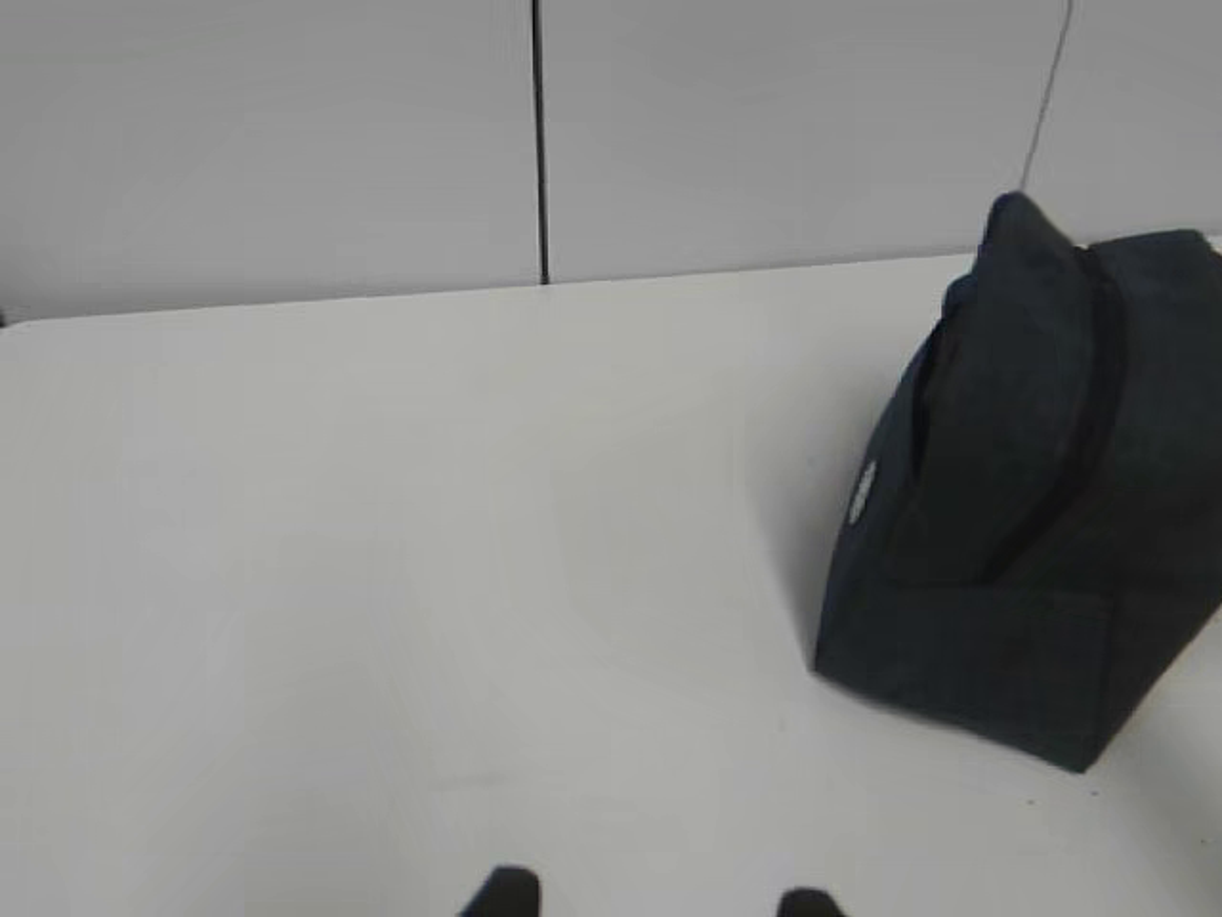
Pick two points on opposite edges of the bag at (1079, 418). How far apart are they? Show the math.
Physical span ≈ 23.3 cm
Endpoints: (975, 733), (1140, 236)
Span in pixels = √((1140 - 975)² + (733 - 236)²) = 524 px
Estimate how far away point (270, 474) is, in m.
0.541
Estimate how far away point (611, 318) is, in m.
0.660
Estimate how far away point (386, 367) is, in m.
0.617
